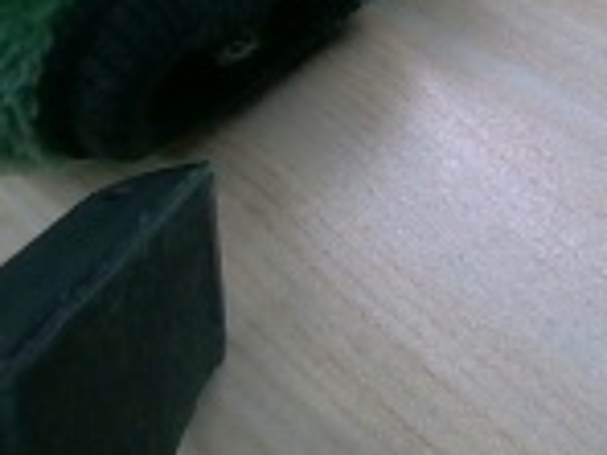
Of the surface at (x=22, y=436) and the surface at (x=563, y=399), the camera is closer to the surface at (x=22, y=436).
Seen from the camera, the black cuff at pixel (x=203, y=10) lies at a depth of 0.09 m.
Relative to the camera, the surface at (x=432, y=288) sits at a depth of 0.11 m.
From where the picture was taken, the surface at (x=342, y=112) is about 0.12 m away.
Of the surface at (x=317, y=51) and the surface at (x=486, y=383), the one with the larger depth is the surface at (x=317, y=51).
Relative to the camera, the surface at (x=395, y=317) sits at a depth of 0.11 m.
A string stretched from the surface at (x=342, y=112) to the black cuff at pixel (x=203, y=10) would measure 0.03 m.
